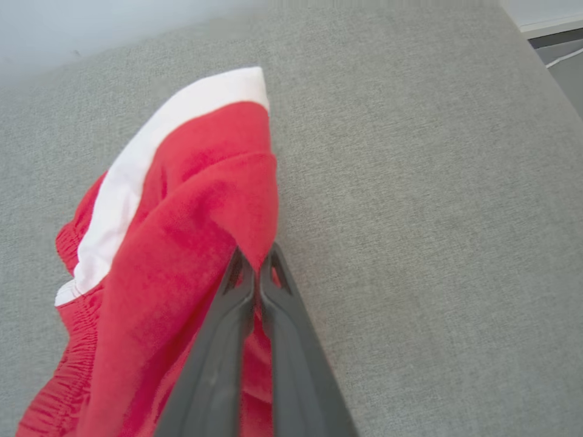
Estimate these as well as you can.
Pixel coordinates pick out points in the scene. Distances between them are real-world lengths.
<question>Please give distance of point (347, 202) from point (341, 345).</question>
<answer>They're about 0.089 m apart.</answer>
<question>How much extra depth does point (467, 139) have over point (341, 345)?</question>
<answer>Point (467, 139) is 0.038 m farther back.</answer>
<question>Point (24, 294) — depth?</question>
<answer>Roughly 0.189 m.</answer>
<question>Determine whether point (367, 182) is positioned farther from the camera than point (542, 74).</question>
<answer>Nope</answer>
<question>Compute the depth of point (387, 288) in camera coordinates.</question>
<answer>Approximately 0.186 m.</answer>
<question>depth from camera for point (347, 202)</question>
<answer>I'd estimate 0.202 m.</answer>
